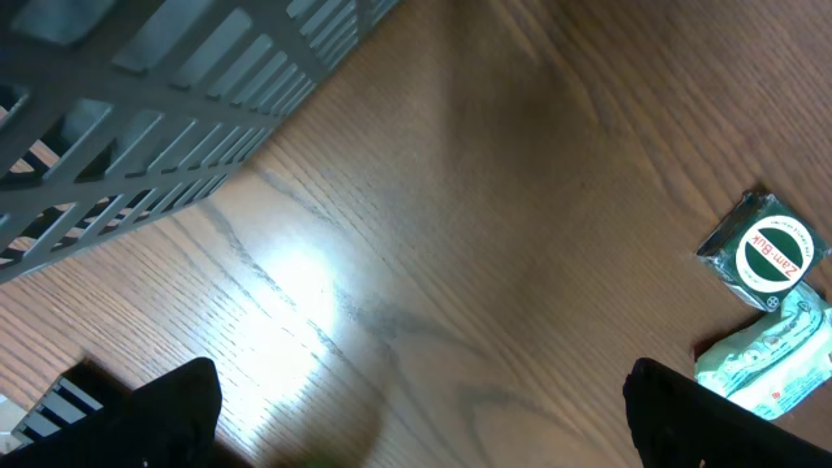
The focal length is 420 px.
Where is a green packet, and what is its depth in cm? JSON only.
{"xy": [761, 248], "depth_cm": 29.7}
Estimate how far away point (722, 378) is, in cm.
30.5
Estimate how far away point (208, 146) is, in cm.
19.3
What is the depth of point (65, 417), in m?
0.30
